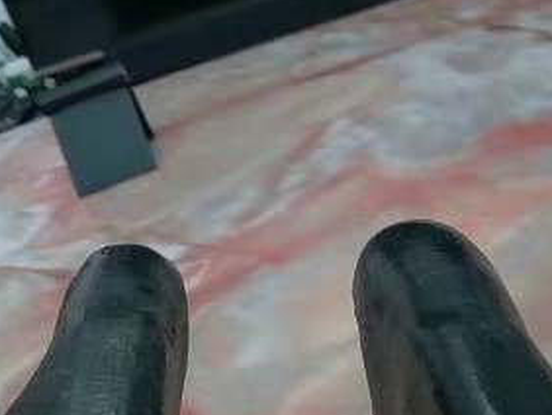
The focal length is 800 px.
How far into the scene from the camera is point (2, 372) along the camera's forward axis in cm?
40.9

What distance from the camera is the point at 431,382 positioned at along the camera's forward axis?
0.250 feet

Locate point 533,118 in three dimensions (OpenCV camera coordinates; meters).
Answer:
(0.151, -0.053, 0.480)

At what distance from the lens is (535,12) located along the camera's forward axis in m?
0.641

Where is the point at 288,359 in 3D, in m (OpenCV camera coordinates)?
(0.005, 0.067, 0.349)

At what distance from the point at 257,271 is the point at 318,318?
6.3cm

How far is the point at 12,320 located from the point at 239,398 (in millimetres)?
187

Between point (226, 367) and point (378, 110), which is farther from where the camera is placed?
point (378, 110)

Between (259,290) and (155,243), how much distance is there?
0.107 metres

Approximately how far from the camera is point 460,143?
1.577 feet

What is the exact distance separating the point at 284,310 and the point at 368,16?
1.521 feet

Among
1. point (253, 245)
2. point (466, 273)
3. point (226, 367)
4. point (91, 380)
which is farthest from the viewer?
point (253, 245)

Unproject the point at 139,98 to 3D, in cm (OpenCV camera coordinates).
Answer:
(-13.5, -10.7, 76.7)

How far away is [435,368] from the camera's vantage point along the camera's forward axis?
77 mm

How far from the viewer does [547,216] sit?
0.387 meters

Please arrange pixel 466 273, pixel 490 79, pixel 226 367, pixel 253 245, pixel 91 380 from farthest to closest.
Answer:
pixel 490 79 → pixel 253 245 → pixel 226 367 → pixel 466 273 → pixel 91 380

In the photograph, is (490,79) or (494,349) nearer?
(494,349)

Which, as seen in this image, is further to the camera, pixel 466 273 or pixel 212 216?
pixel 212 216

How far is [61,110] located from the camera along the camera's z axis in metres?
0.585

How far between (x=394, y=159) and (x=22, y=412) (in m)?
0.433

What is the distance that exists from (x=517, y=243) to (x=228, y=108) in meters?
0.341

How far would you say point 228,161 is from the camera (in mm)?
566

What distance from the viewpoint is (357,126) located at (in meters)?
0.550
